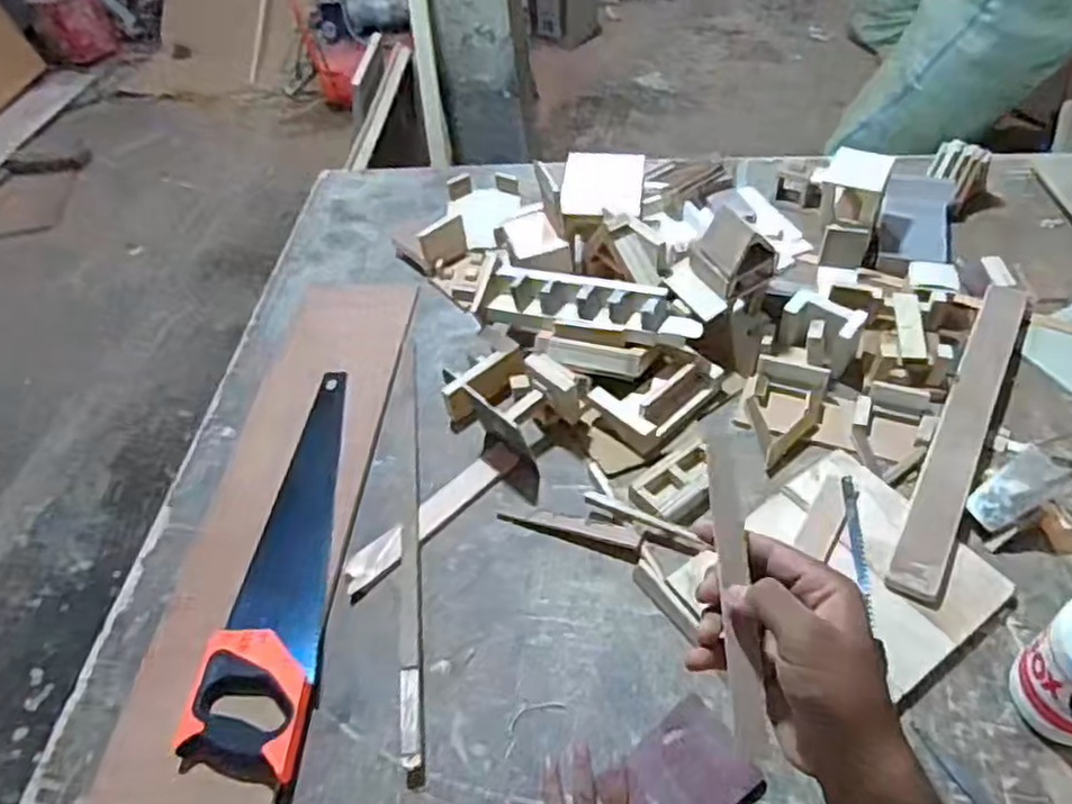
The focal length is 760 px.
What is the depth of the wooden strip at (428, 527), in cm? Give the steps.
Edges: (346, 586), (508, 450)
Real size ≈ 24.8 cm
Size in the image = √((508 - 346)² + (586 - 450)²) = 212 px
Distance from the camera = focal length × real size / size in the image = 760 × 24.8 / 212 = 88.9 cm
